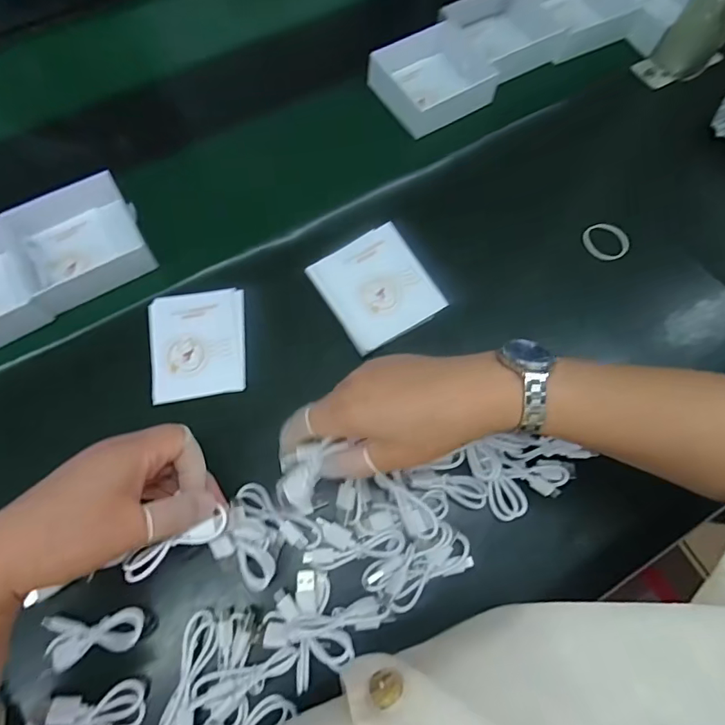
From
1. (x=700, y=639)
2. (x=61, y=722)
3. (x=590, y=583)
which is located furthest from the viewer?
(x=590, y=583)

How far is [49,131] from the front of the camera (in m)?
0.711

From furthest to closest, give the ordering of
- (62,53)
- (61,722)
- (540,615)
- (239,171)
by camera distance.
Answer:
(62,53), (239,171), (61,722), (540,615)

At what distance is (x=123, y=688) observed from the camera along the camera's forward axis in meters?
0.318

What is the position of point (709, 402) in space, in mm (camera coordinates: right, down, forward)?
(208, 24, 297)

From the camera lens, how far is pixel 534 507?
377mm

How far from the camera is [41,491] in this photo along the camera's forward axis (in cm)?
25.2

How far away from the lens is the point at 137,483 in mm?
269

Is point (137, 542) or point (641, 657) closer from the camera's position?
point (641, 657)

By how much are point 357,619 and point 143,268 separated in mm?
343

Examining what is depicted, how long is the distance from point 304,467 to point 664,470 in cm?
23.0

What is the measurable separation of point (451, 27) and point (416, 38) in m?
0.041

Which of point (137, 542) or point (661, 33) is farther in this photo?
point (661, 33)

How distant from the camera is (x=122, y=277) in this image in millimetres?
435

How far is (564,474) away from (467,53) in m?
0.451

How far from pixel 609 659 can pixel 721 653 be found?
0.042m

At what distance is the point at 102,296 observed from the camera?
0.439 metres

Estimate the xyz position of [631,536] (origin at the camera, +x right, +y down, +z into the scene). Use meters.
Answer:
(0.196, 0.127, 0.363)

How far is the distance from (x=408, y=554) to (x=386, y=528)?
2.3cm

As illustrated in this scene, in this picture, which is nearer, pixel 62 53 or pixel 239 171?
pixel 239 171

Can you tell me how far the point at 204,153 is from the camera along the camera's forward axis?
1.656 ft

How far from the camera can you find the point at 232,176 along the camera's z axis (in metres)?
0.506

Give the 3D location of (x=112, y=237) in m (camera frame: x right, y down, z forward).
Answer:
(-0.241, -0.121, 0.459)
